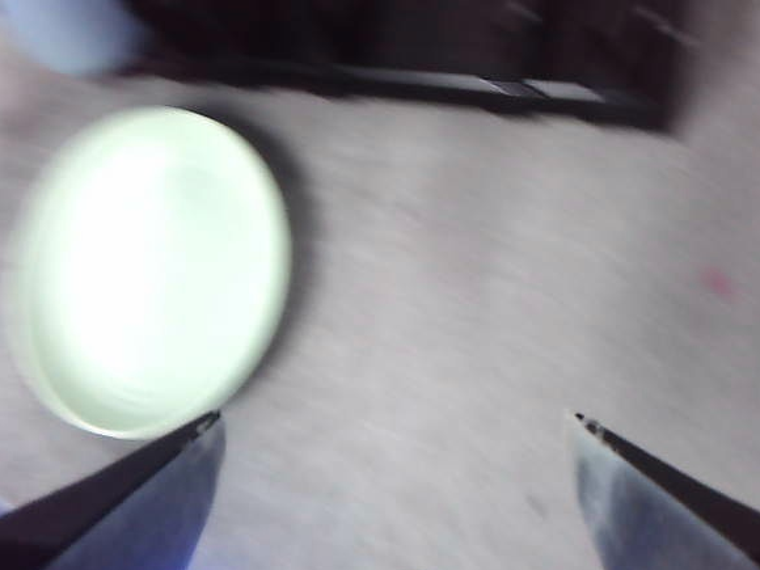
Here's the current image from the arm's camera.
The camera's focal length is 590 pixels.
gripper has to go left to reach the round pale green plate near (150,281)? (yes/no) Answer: yes
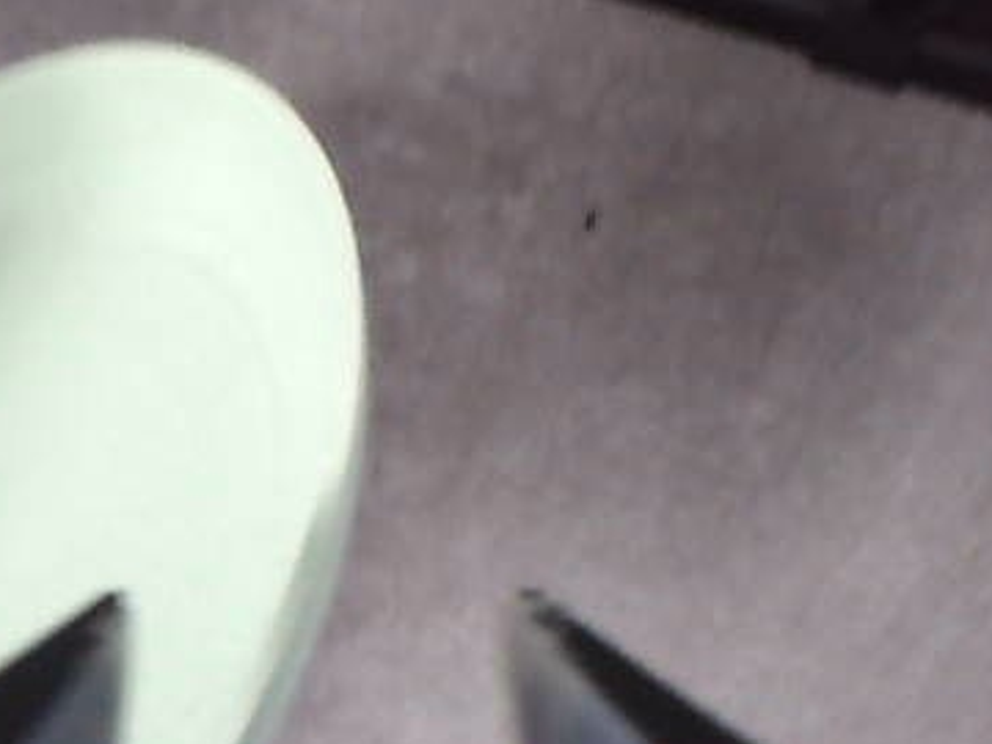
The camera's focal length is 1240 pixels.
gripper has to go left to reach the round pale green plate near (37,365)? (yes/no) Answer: yes
